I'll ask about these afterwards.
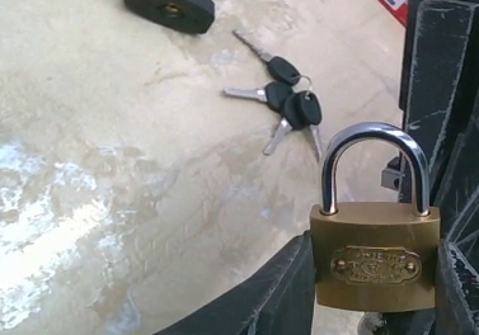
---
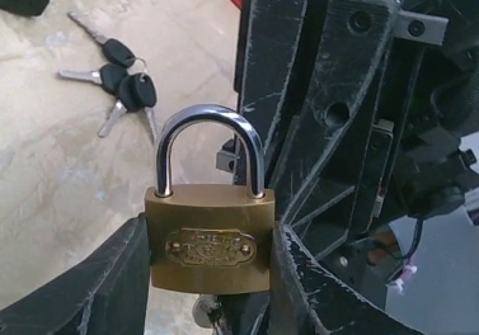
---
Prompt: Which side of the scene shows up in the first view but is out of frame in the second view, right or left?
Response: Left.

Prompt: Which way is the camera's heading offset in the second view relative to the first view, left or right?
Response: Right.

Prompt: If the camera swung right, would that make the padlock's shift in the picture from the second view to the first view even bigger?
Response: No.

